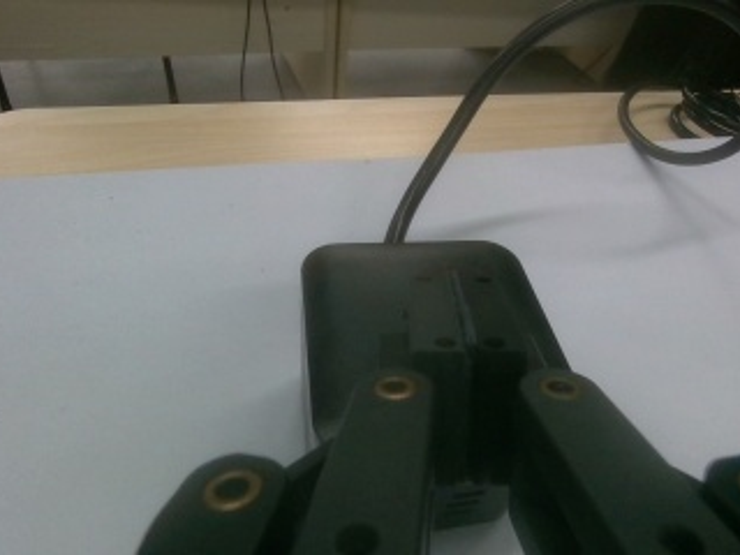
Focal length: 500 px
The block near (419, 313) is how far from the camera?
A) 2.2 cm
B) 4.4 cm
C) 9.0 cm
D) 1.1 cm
C) 9.0 cm

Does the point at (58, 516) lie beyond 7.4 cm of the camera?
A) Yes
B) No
A) Yes

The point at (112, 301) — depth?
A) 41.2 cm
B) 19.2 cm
B) 19.2 cm

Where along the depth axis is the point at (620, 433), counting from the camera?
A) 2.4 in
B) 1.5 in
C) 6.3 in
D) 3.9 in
A) 2.4 in

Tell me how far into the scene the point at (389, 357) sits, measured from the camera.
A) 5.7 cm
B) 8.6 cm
B) 8.6 cm

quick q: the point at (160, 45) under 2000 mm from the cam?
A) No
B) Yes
B) Yes

